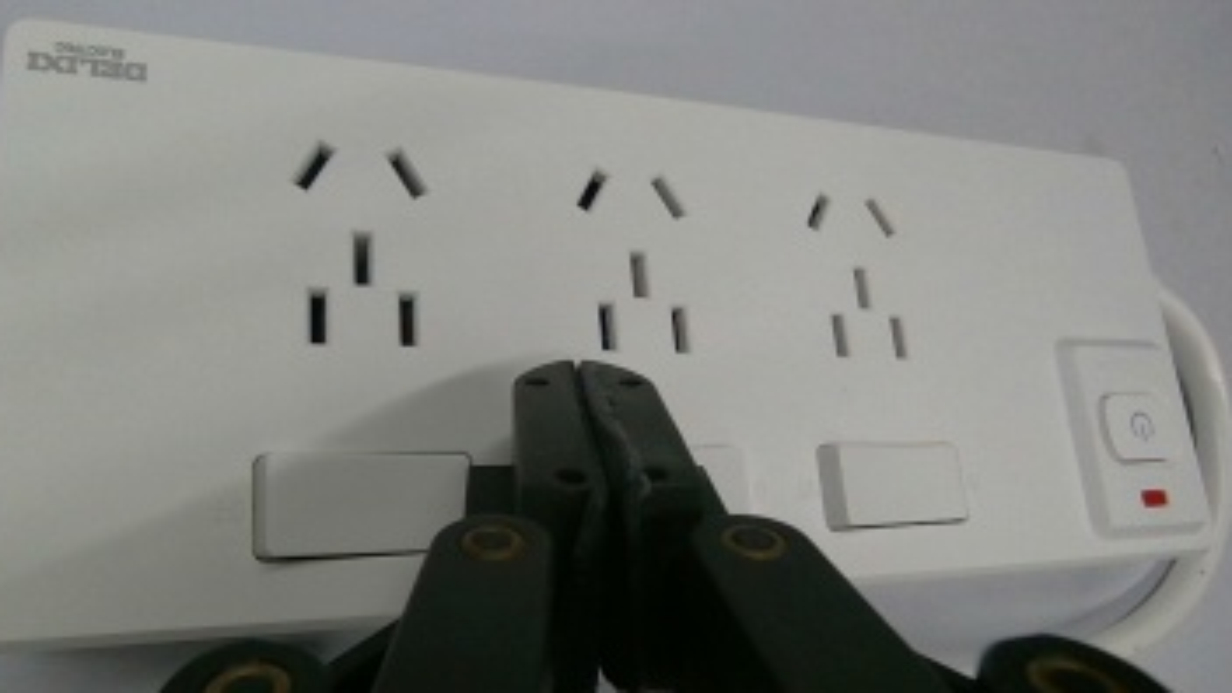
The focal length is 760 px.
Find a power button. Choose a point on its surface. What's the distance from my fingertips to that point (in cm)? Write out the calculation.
Where the fingertips would meet: pixel (594, 463), depth ≈ 11.2 cm
Power button: pixel (1135, 421), depth ≈ 14.5 cm
Ahead = object depth - fingertip depth = 14.5 - 11.2 = 3.3 cm
Right of the fingertips ≈ 10.8 cm
Down from the fingertips ≈ -0.6 cm
Distance = √(ahead² + right² + down²) = √(3.3² + 10.8² + (-0.6)²) = 11.3 cm
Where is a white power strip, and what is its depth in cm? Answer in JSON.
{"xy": [309, 236], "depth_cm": 10.9}
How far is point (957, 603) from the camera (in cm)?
15.6
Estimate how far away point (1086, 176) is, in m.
0.16
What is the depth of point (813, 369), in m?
0.13
